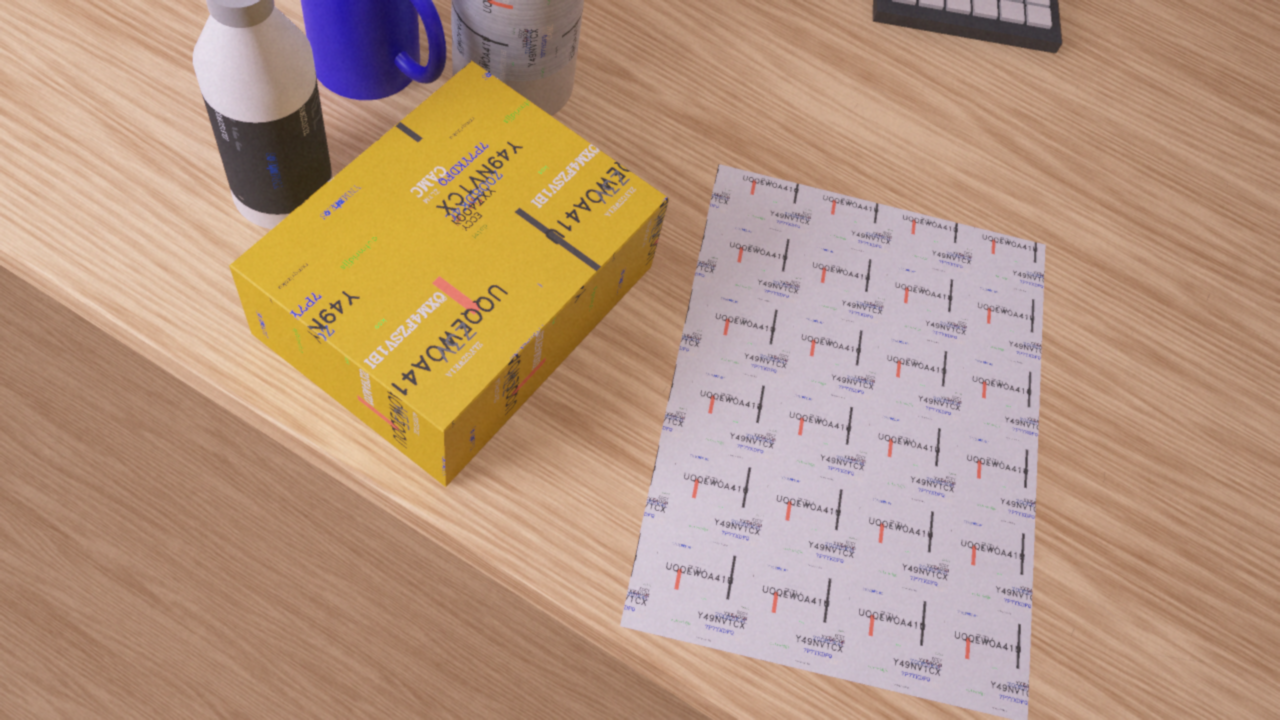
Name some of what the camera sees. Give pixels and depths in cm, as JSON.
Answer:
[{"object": "box", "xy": [451, 268], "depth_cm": 58.3}]

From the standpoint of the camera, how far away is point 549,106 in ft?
2.35

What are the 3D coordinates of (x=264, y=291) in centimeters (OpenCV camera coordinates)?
(-18.1, -3.3, 56.4)

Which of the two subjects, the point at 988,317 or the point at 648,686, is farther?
the point at 648,686

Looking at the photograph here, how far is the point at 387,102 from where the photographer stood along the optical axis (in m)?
0.71

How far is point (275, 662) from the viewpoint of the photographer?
1391mm

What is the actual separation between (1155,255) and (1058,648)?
0.27 meters

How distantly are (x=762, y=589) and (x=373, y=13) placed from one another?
0.38 metres

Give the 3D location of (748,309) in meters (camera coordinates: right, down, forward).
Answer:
(0.063, -0.029, 0.678)

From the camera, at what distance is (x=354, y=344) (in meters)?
0.56

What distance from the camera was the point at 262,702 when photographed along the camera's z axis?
1368 mm

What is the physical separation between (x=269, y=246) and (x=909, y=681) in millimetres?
385

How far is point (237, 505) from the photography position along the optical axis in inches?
58.00

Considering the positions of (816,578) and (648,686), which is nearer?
(816,578)

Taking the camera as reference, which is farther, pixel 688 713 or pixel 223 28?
pixel 688 713

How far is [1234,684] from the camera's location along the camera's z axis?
0.61 meters

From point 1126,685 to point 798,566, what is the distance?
0.18 m

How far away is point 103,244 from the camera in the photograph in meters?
0.64
